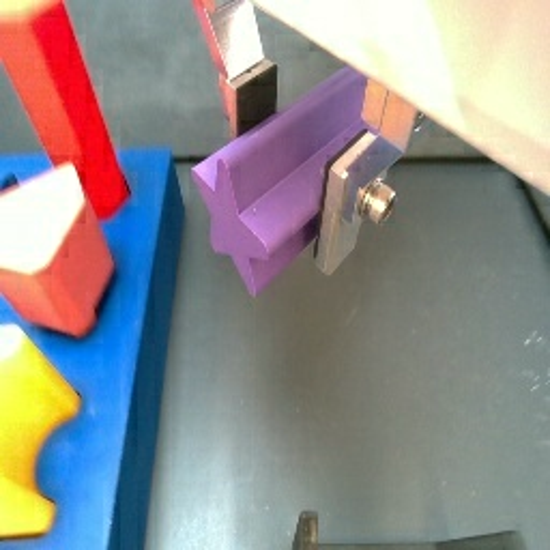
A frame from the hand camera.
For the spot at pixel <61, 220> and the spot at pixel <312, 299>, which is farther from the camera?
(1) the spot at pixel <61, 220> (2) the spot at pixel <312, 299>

(2)

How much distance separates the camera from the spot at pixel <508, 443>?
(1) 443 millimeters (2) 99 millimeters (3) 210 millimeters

(3)

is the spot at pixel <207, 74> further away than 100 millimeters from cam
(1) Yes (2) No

(1)

